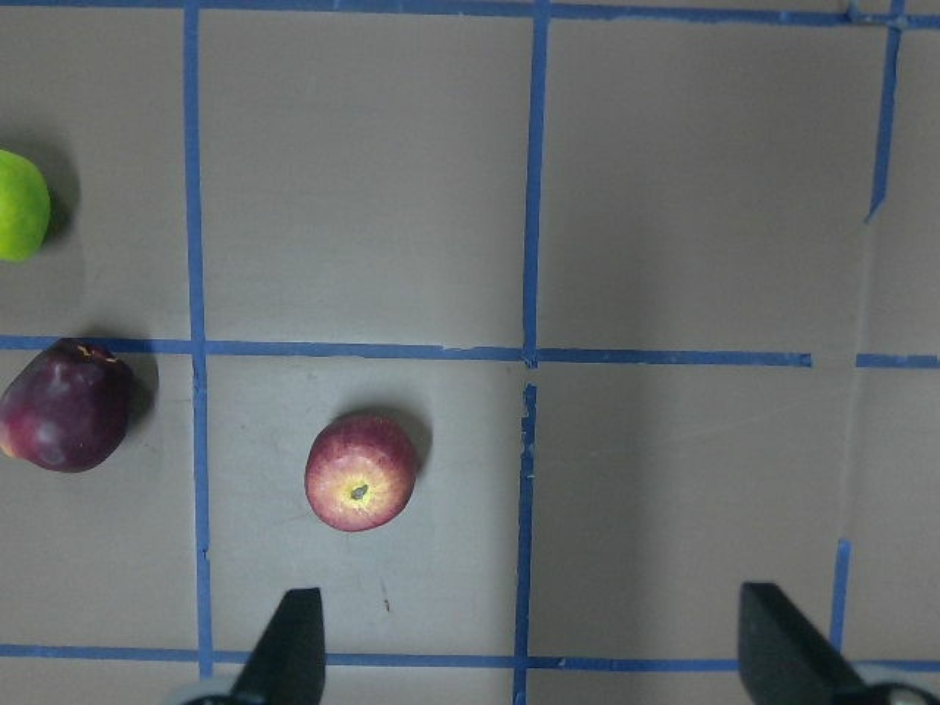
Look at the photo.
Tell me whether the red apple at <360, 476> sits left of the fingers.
yep
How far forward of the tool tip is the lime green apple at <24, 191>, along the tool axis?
28.5cm
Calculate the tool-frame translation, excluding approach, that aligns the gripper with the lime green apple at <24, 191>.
30.0cm to the left; 13.0cm up
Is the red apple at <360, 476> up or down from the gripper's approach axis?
down
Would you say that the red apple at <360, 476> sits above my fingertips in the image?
yep
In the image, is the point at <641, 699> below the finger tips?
yep
